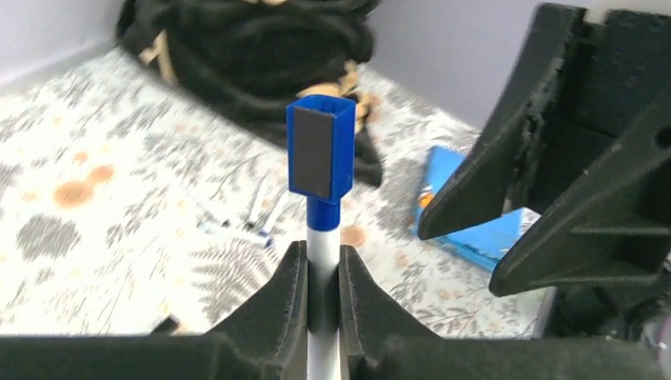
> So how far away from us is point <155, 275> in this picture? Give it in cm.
47.0 cm.
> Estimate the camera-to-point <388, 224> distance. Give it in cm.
58.9 cm.
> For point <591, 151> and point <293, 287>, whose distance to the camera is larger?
Point <591, 151>.
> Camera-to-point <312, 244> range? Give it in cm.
12.0 cm.
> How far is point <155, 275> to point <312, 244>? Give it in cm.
40.2 cm.
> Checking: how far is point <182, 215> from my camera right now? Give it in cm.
52.4 cm.
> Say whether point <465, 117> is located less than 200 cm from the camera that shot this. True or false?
True.
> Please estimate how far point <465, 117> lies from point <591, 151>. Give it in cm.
59.7 cm.
